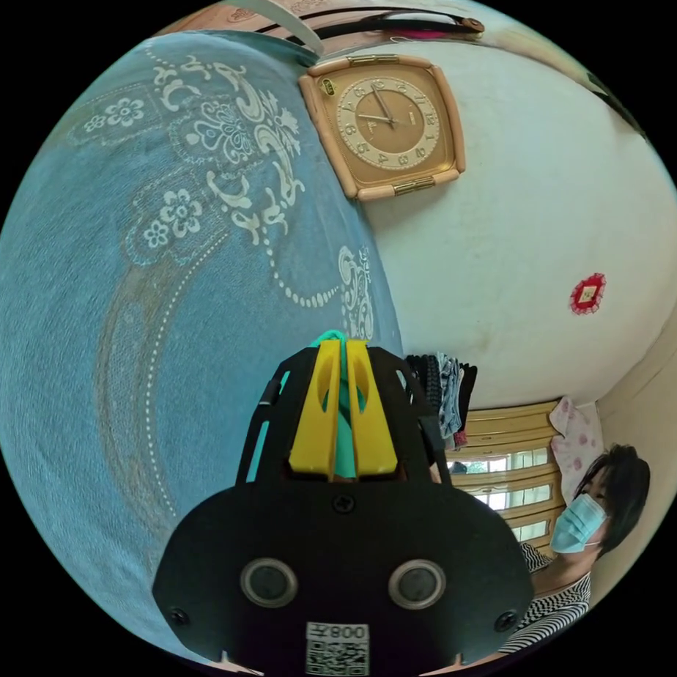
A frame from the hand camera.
(1) Give the depth of the point at (280, 299) relative to the camera. I need it in inches.
Solution: The depth is 9.8 inches.
(2) For this image, determine the depth of the point at (437, 217). I need it in inches.
Solution: 26.6 inches or so.
(3) What's the distance between the point at (343, 219) and the point at (201, 354) (inches)?
Solution: roughly 18.8 inches
(4) What's the spatial distance between the point at (374, 243) and the point at (437, 217) (inches)?
Solution: Around 11.1 inches.
(5) distance camera the point at (201, 354)
I need it in inches.
Solution: Depth: 5.7 inches.
